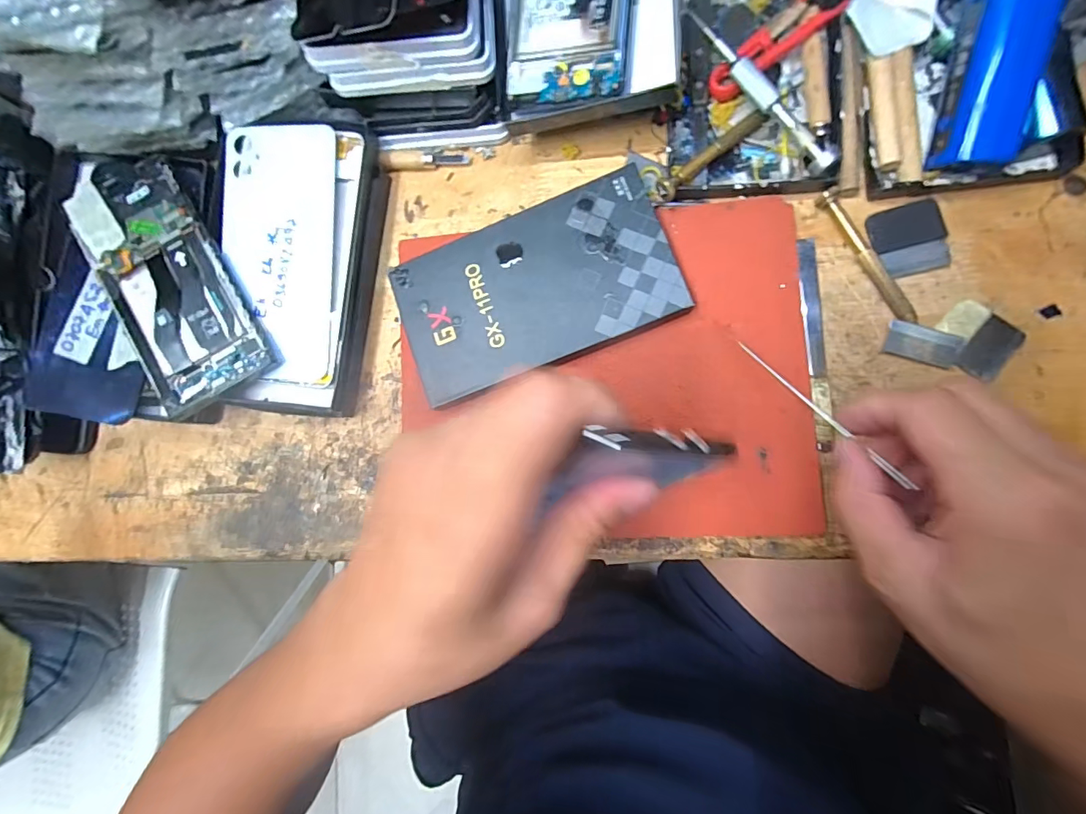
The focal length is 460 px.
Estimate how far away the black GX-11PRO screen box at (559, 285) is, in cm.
28.6
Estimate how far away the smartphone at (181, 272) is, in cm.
29.7
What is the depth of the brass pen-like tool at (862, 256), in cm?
27.0
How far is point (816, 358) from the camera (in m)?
0.267
